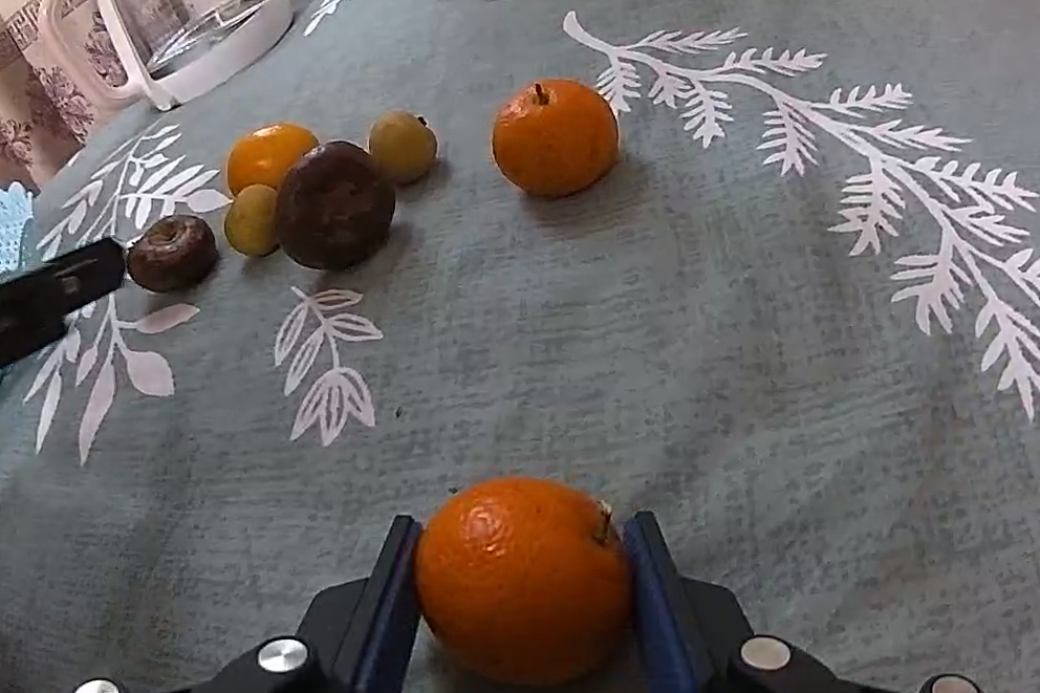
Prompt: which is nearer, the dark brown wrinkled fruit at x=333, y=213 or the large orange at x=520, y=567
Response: The large orange.

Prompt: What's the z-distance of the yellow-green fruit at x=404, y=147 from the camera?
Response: 227 mm.

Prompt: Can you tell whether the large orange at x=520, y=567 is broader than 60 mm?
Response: No.

